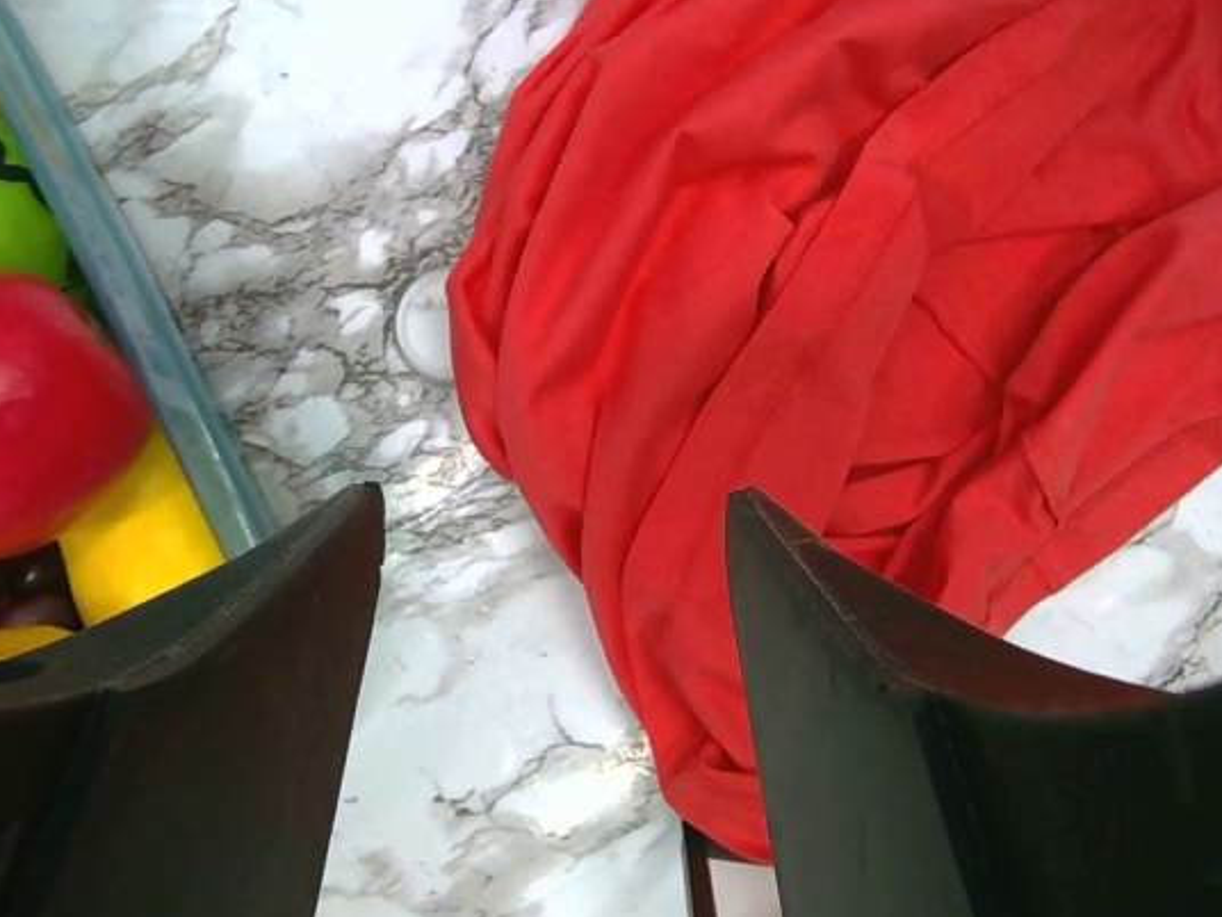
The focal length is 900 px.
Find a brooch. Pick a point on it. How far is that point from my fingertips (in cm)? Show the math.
Where the fingertips would meet: at (551, 507), depth ≈ 14.9 cm
Brooch: at (420, 325), depth ≈ 33.1 cm
Forward = object depth - fingertip depth = 33.1 - 14.9 = 18.2 cm
Right of the fingertips ≈ -5.6 cm
Down from the fingertips ≈ -4.4 cm
Total distance = √(forward² + right² + down²) = √(18.2² + (-5.6)² + (-4.4)²) = 19.5 cm
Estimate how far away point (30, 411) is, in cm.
22.4
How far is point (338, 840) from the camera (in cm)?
33.1
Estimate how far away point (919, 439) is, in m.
0.307
